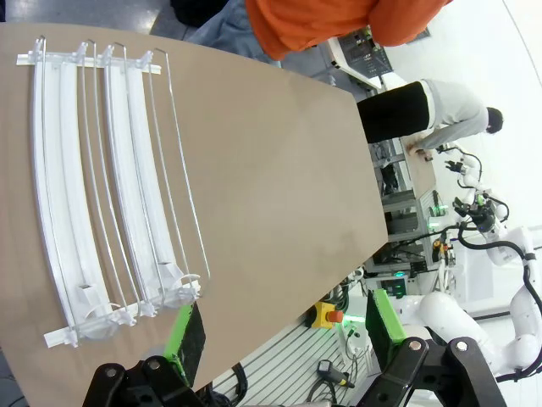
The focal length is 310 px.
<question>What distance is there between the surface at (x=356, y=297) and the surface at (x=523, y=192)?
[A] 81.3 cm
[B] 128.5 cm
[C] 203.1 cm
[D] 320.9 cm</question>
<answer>[D] 320.9 cm</answer>
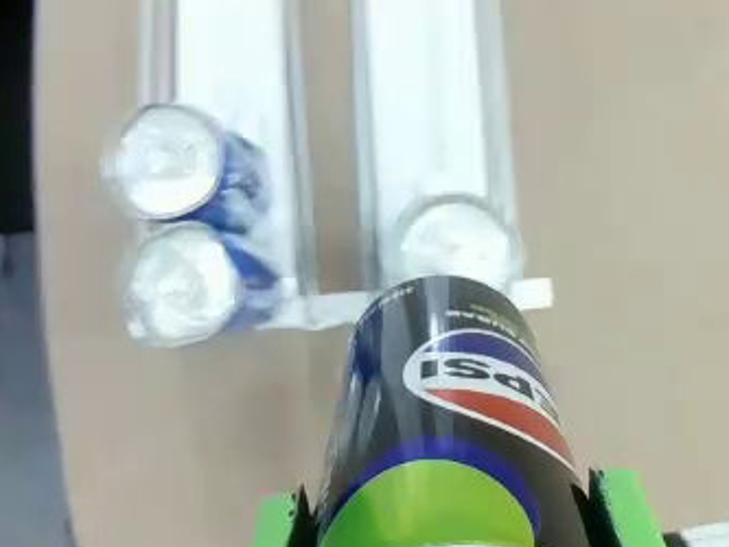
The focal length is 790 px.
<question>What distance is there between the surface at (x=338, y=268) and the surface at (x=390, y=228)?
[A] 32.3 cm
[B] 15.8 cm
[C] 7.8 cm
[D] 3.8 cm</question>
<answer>[D] 3.8 cm</answer>
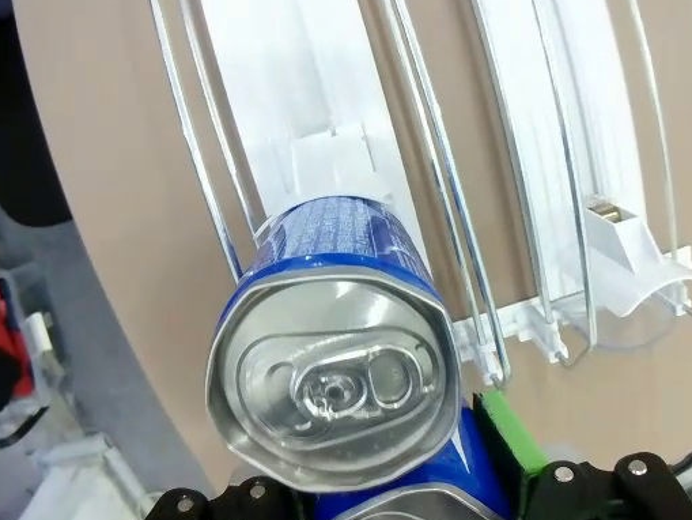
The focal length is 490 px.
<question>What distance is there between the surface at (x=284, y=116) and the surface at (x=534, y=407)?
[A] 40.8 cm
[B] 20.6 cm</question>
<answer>[B] 20.6 cm</answer>
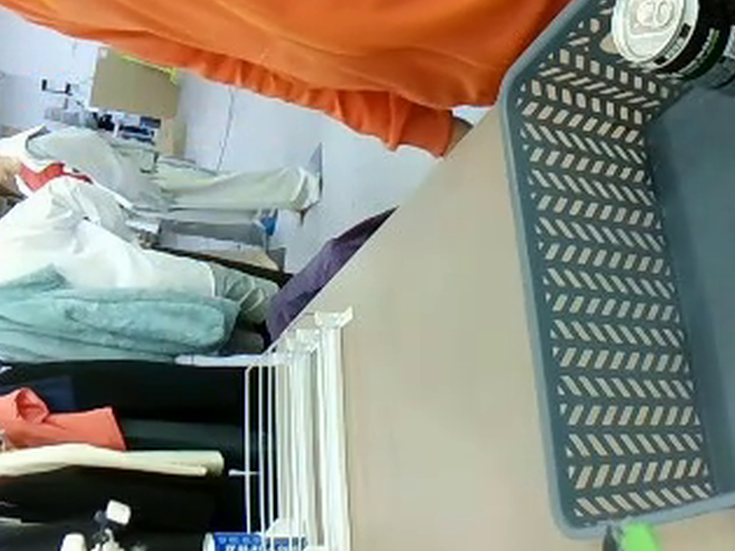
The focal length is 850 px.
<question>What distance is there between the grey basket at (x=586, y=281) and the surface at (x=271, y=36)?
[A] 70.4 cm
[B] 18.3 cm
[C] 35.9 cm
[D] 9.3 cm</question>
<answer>[C] 35.9 cm</answer>
